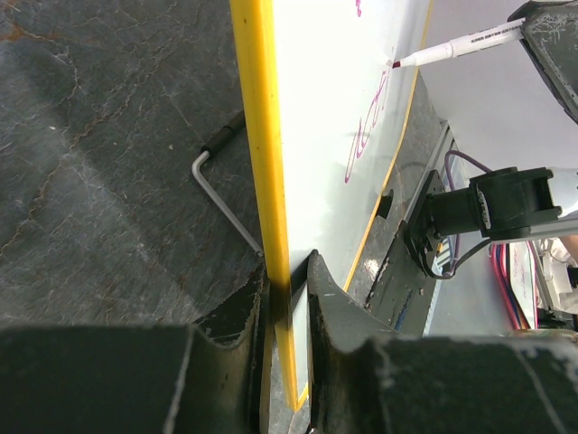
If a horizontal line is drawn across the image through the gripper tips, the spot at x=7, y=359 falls below it.
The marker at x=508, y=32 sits 0.18 metres from the gripper's fingertips.
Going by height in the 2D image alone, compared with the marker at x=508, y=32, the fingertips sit lower.
